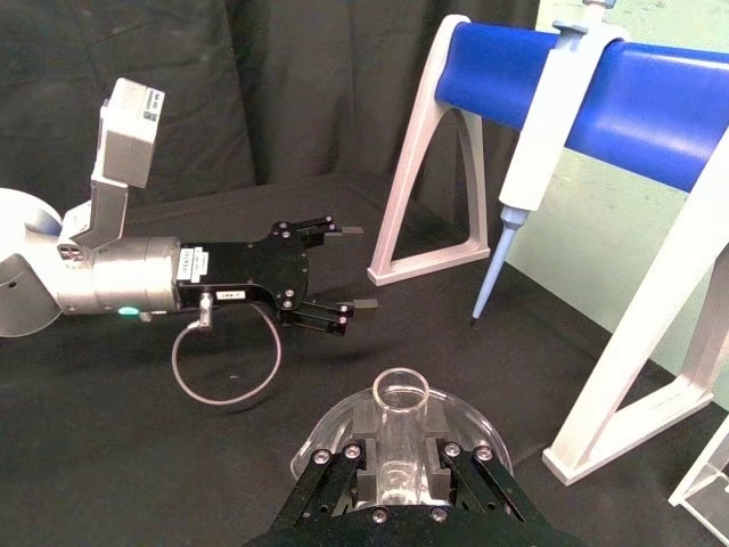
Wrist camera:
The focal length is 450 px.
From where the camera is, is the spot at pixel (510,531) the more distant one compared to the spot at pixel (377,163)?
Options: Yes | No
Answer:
No
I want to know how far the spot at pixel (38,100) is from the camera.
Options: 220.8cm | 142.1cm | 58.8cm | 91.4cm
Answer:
58.8cm
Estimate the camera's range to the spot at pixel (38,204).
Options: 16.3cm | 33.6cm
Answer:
33.6cm
